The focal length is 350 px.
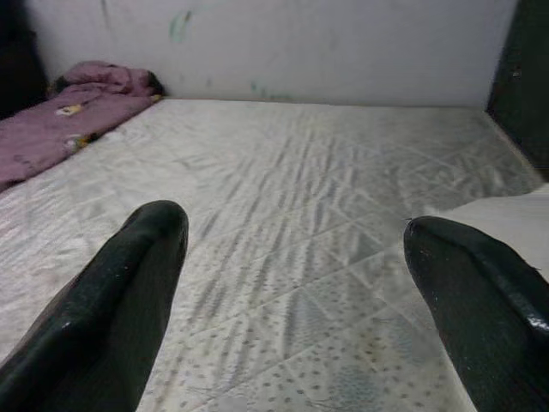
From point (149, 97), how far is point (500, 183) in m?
1.25

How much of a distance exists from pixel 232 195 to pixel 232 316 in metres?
0.34

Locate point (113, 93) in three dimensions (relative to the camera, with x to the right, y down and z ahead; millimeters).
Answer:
(-668, -460, 1431)

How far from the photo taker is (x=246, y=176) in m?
0.89

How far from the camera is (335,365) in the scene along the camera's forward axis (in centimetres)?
46.2

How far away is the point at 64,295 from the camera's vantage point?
0.201ft

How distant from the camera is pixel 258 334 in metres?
0.50

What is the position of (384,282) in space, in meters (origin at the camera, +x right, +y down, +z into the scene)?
(0.181, 0.130, 0.580)

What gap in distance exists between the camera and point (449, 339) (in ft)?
0.27

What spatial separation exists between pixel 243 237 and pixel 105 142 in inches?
27.41

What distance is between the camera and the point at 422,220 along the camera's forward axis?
0.09 metres

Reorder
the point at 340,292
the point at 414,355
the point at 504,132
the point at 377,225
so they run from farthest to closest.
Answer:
1. the point at 504,132
2. the point at 377,225
3. the point at 340,292
4. the point at 414,355

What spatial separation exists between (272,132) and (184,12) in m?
0.62

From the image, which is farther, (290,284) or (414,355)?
(290,284)

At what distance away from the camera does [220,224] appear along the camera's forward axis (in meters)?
0.72

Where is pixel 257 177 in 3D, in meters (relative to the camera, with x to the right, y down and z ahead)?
(-0.046, -0.070, 0.879)

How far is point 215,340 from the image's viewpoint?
49.7 cm

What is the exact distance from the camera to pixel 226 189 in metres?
0.84

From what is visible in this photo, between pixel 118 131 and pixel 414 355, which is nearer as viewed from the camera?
pixel 414 355

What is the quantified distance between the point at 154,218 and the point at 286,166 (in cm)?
84.9

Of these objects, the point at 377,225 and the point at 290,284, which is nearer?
the point at 290,284

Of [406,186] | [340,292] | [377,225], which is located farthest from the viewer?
[406,186]

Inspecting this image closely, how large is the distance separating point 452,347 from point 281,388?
1.339 ft
